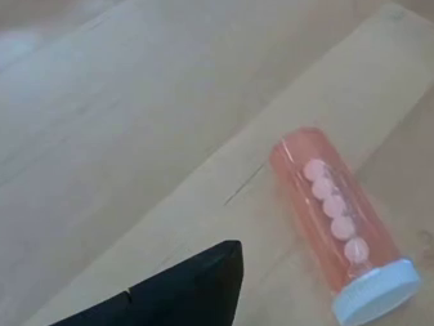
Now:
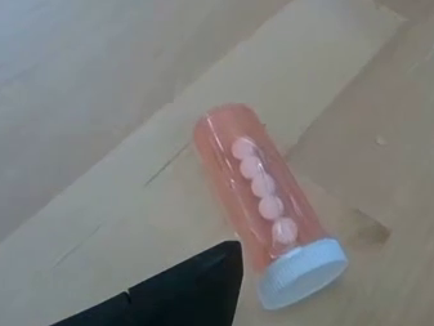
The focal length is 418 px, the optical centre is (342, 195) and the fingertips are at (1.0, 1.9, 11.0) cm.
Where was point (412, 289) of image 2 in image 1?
out of view
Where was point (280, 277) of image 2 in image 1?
[357, 296]
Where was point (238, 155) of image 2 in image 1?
[311, 176]
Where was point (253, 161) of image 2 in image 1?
[324, 183]
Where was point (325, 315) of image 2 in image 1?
out of view
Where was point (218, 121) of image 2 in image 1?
[292, 145]
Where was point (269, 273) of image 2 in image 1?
[347, 291]
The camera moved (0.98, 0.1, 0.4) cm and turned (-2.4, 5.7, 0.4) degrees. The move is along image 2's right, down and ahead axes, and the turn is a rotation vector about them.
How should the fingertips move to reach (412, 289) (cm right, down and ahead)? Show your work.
Same point in image 1: out of view, so can't triangulate
Depth: about 13.8 cm
Right of the camera = (x - centre x) * depth / focal length = (412 - 342) * 13.8 / 418 = 2.3 cm
Down from the camera = (y - centre y) * depth / focal length = (289 - 195) * 13.8 / 418 = 3.1 cm
Offset = (right, down, depth) - fingertips = (2.3, 3.1, 13.8) - (1.0, 1.9, 11.0) = (1.3, 1.2, 2.8) cm
Between the fingers? no
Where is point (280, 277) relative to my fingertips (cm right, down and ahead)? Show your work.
Same point in image 1: (357, 296)
Lens distortion: small
Without the rotation = (357, 296) rotated by (2.4, -5.7, -0.4) degrees = (316, 278)
Disparity in x = 316 - 280 = 36 px
Pixels from centre = 316 - 342 = -26 px
Depth = (focal length * move right - pixels from centre * move ahead) / disparity = (418 * 0.98 - (-26) * 0.4) / 36 = (409.64 - (-10.4)) / 36 = 420.04 / 36 = 11.7 cm
Right of the camera = (x - centre x) * depth / focal length = (280 - 342) * 11.7 / 418 = -1.7 cm
Down from the camera = (y - centre y) * depth / focal length = (277 - 195) * 11.7 / 418 = 2.3 cm
Offset = (right, down, depth) - fingertips = (-1.7, 2.3, 11.7) - (1.0, 1.9, 11.0) = (-2.7, 0.4, 0.7) cm
Between the fingers? maybe
